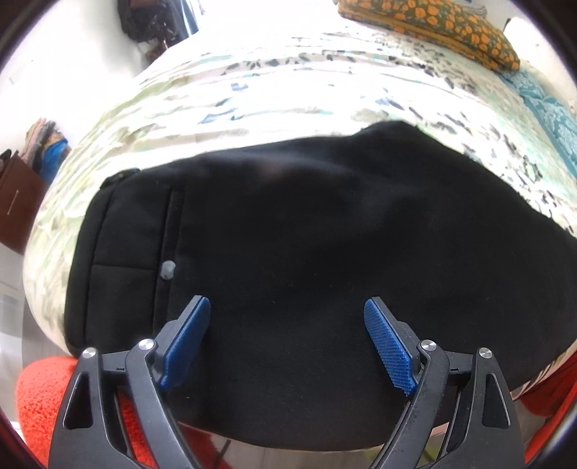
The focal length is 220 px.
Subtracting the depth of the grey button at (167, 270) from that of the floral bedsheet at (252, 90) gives 0.146 metres.
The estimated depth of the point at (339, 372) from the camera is 0.102 metres.
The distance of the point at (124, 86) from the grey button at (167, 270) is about 0.670 metres.
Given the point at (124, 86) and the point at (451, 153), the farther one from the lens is the point at (124, 86).
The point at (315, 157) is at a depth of 0.158 metres.
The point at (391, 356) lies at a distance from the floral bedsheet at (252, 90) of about 0.338 metres.
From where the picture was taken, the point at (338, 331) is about 0.114 metres away.
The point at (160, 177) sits 0.143 metres from the camera.
